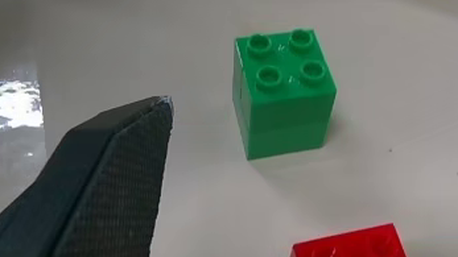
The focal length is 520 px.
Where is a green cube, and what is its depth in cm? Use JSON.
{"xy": [284, 86], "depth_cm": 17.8}
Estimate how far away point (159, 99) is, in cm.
9.9
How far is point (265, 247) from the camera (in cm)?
17.6
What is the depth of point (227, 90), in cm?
21.6
